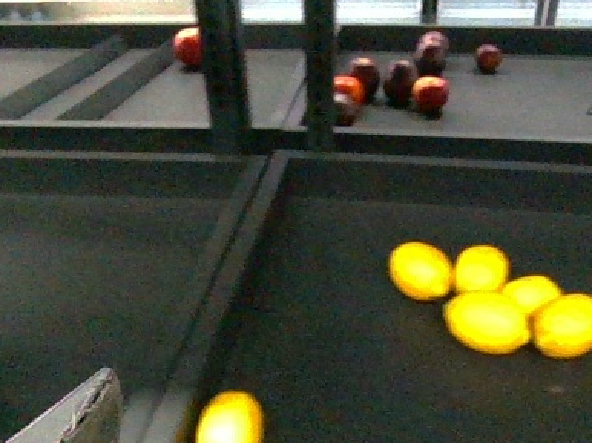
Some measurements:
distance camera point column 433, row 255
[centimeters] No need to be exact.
About 75 cm

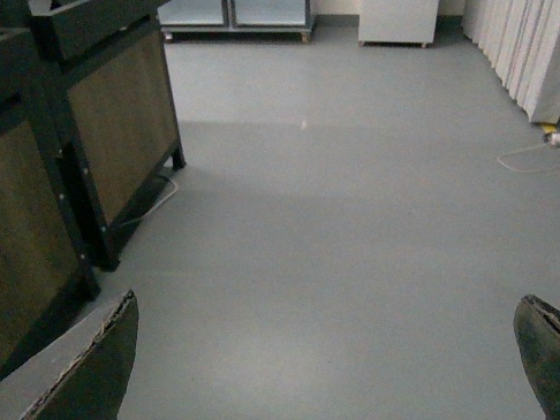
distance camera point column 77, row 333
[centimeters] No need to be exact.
About 8 cm

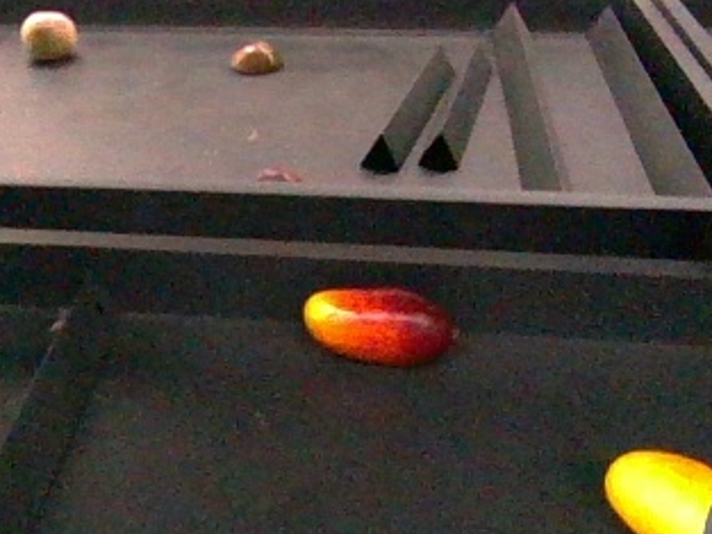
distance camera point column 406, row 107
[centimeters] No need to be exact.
About 120 cm

